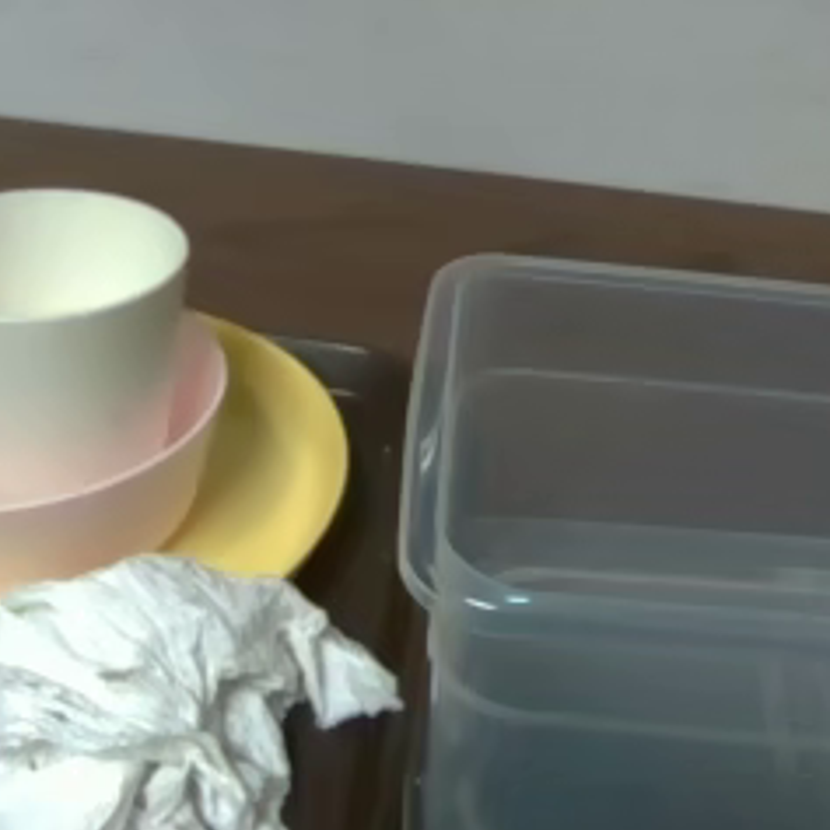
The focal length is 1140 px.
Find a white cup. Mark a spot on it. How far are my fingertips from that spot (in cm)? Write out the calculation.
Where the fingertips would meet: at (519, 751), depth ≈ 9.5 cm
White cup: at (29, 274), depth ≈ 32.2 cm
Forward = object depth − fingertip depth = 32.2 − 9.5 = 22.7 cm
Right of the fingertips ≈ -14.0 cm
Down from the fingertips ≈ -5.2 cm
Straight-line distance = √(forward² + right² + down²) = √(22.7² + (-14.0)² + (-5.2)²) = 27.2 cm
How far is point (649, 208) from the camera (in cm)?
60.1
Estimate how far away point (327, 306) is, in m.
0.478
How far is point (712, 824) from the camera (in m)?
0.237
